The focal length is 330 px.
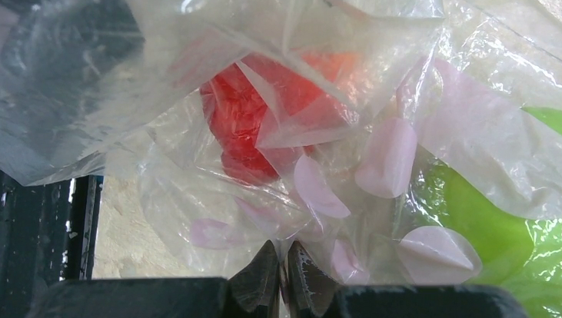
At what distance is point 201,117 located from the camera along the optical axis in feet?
0.590

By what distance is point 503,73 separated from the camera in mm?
149

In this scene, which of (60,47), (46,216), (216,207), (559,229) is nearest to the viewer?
(60,47)

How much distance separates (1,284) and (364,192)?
229 millimetres

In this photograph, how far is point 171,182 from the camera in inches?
7.28

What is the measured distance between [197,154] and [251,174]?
0.110 feet

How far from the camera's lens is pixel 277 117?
0.513 feet

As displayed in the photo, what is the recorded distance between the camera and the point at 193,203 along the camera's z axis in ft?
0.595

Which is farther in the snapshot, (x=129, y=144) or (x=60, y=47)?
(x=129, y=144)

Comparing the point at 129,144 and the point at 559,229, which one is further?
the point at 129,144

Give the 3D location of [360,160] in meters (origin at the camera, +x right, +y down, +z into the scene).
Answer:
(0.038, 0.001, 0.157)

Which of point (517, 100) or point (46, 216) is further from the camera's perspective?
point (46, 216)

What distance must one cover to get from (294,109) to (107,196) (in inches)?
4.95

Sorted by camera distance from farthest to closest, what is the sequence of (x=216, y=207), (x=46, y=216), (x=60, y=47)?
(x=46, y=216) > (x=216, y=207) > (x=60, y=47)

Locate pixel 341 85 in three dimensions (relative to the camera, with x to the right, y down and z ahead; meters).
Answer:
(0.028, -0.034, 0.154)

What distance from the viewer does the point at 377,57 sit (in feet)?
0.513

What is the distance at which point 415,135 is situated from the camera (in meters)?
0.152

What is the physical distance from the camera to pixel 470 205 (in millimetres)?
148

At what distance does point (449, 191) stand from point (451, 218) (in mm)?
12

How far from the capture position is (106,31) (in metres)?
0.112

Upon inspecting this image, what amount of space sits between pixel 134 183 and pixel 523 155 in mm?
199

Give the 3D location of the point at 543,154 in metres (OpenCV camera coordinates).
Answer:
(0.115, -0.002, 0.142)

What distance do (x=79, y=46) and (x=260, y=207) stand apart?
102mm
